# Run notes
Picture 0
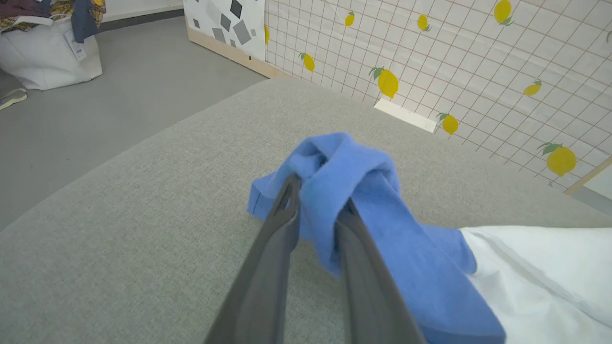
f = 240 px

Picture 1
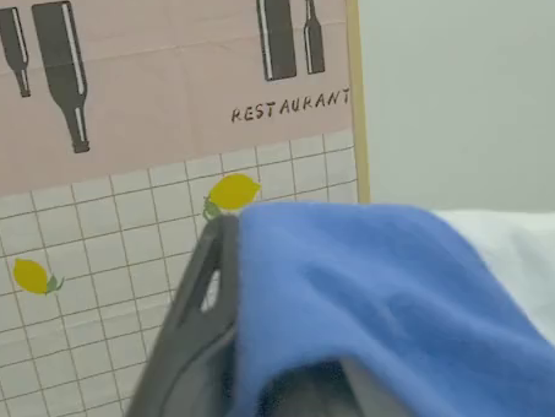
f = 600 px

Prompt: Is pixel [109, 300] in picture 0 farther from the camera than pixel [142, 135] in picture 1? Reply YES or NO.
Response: NO

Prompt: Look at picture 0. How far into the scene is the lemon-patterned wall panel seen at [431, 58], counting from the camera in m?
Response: 0.76 m

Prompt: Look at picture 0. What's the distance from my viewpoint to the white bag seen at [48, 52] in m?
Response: 0.84 m

